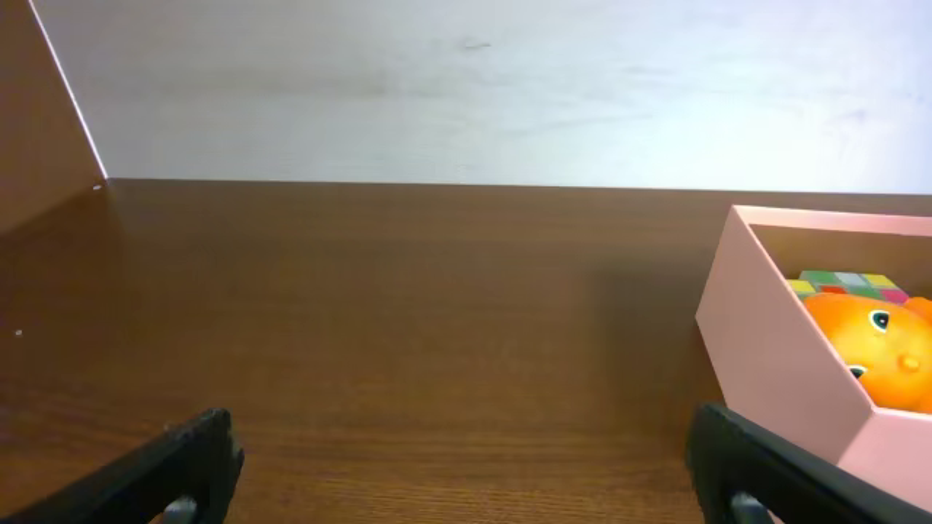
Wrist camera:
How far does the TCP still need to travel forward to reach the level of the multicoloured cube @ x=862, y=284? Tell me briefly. Still 216 mm.
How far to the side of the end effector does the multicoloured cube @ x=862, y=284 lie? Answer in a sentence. My estimate is 275 mm to the right.
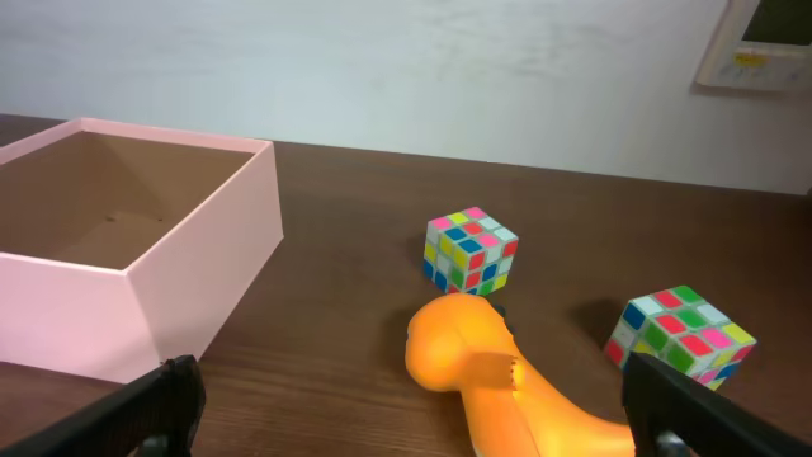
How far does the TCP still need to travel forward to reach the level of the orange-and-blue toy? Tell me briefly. Still 115 mm.
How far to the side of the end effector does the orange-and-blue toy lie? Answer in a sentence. My estimate is 37 mm to the right.
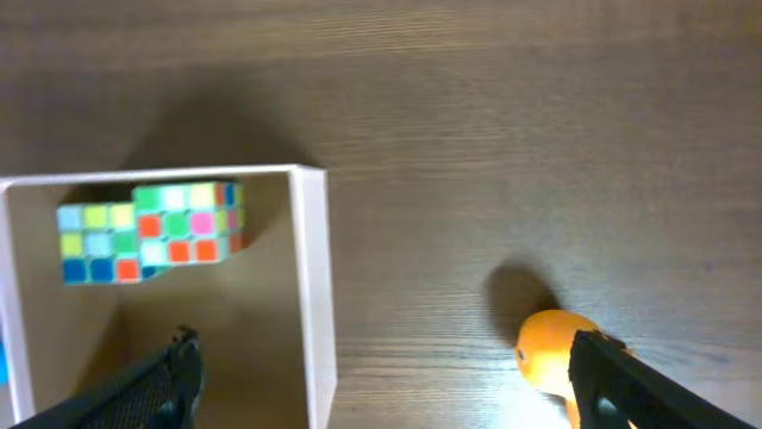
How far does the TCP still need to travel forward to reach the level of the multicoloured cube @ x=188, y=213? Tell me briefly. Still 170 mm.
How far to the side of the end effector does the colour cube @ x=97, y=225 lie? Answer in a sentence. My estimate is 199 mm to the left.
